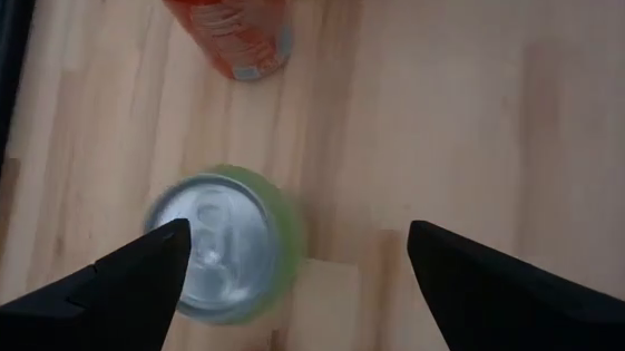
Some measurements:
To focus on the red can at <230, 27> instead of the light-green can at <225, 244>, should a photographer set the lens nearer or farther?
(A) farther
(B) nearer
A
If y grows downward from the top of the photo, does the red can at <230, 27> have a smaller y than the light-green can at <225, 244>?
(A) yes
(B) no
A
